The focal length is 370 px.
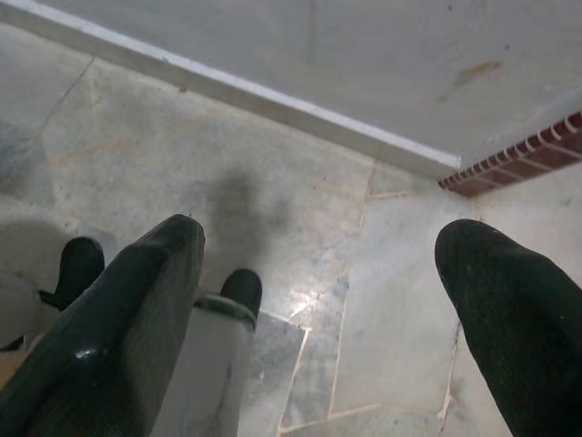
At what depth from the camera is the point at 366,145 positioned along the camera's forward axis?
64.3 centimetres

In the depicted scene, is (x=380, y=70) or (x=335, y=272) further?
(x=335, y=272)

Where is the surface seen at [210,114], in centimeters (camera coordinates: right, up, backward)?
(-14.7, 18.3, -67.2)

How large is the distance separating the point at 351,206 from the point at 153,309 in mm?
621

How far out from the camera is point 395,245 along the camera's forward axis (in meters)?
0.67

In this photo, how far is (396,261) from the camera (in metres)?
0.67

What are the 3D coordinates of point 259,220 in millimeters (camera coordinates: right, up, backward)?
(-56, -11, -658)

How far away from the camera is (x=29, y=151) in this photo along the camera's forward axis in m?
0.65

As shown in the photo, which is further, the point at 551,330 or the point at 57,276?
the point at 57,276

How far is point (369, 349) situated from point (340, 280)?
0.13 metres

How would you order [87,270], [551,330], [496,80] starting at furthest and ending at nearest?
[87,270] > [496,80] > [551,330]

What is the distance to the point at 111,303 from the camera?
61mm

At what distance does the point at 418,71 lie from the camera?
0.44m

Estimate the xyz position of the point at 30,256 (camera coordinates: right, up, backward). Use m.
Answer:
(-0.444, -0.071, -0.626)

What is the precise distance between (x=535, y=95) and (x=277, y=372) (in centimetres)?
55.0

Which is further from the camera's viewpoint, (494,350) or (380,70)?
(380,70)

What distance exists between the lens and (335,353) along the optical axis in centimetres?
64.5

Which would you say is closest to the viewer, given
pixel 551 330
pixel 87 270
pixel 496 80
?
pixel 551 330

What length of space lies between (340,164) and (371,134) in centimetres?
9.0

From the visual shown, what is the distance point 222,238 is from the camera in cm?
65.0

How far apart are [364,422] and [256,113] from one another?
575 mm

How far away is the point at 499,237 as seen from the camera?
3.35 inches

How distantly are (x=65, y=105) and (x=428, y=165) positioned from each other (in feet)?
2.14
